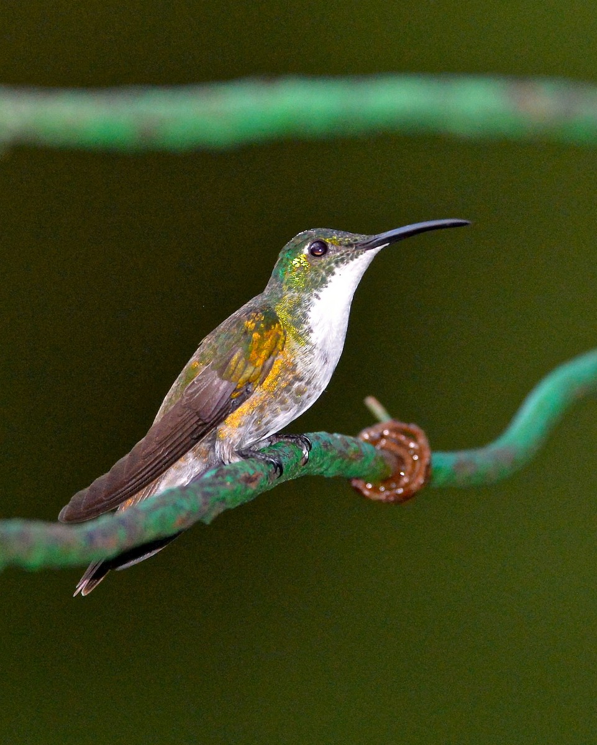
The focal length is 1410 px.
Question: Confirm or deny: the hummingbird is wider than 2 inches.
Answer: No

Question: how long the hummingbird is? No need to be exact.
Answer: 4 inches

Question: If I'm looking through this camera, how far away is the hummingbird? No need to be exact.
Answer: 10 inches

